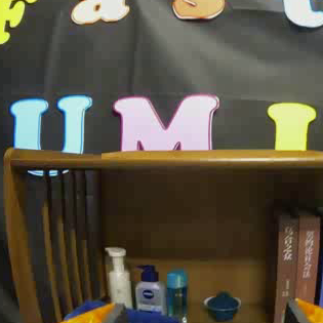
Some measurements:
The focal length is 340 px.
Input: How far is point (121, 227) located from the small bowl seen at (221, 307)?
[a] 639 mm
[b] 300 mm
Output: b
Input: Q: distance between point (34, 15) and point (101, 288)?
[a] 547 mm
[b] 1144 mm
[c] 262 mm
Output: b
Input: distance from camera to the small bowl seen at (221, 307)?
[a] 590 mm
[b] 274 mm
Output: a
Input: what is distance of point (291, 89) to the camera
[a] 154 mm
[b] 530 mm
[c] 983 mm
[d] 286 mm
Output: c
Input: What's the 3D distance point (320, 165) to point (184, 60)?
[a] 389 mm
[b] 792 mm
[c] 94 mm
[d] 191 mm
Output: b
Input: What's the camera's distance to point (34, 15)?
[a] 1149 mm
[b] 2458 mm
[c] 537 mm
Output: a
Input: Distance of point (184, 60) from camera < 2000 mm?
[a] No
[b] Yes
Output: b
